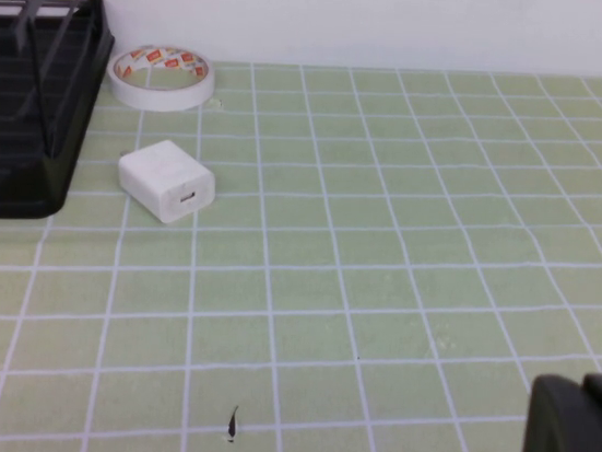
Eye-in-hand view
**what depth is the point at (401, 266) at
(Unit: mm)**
Approximately 454 millimeters.

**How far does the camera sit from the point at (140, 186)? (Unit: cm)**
Approximately 46.5 centimeters.

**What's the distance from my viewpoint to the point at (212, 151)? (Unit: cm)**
Approximately 53.9 centimeters.

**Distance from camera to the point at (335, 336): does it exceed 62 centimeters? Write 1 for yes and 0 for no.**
0

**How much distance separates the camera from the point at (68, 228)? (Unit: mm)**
Approximately 454 millimeters.

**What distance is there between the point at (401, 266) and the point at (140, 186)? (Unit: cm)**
Approximately 18.9 centimeters.

